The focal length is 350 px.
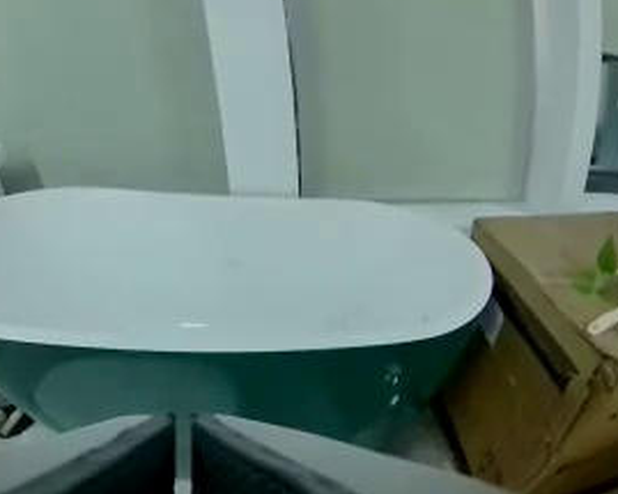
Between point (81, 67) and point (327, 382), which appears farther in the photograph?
point (81, 67)

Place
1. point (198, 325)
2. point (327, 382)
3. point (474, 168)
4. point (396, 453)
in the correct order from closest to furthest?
1. point (327, 382)
2. point (396, 453)
3. point (198, 325)
4. point (474, 168)

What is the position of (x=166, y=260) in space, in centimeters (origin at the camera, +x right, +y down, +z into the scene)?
(-42.5, 4.4, 98.8)

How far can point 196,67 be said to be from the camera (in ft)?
3.15

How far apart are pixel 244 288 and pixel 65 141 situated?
0.84 m

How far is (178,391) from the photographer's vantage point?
480 mm

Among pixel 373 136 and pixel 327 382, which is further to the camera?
pixel 373 136

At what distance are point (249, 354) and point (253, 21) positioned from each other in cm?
80.6

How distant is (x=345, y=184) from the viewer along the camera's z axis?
1.20 meters

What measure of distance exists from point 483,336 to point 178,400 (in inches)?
24.79

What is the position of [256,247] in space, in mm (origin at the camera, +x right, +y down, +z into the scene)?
(-153, 0, 1026)

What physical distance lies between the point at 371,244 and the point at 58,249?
0.91m

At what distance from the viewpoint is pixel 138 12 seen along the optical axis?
85.1 centimetres

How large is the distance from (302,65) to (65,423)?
1107 millimetres

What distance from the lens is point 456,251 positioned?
0.81 metres

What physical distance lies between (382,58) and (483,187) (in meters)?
0.56

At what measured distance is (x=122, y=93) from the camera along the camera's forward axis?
3.146ft

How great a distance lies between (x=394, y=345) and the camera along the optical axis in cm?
51.7

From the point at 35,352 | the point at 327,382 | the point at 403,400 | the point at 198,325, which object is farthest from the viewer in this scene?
the point at 198,325

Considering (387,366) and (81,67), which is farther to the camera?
(81,67)

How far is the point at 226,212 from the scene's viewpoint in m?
0.99

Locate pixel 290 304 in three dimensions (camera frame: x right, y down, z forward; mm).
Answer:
(-52, 176, 1074)

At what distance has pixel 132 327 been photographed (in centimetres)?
96.0
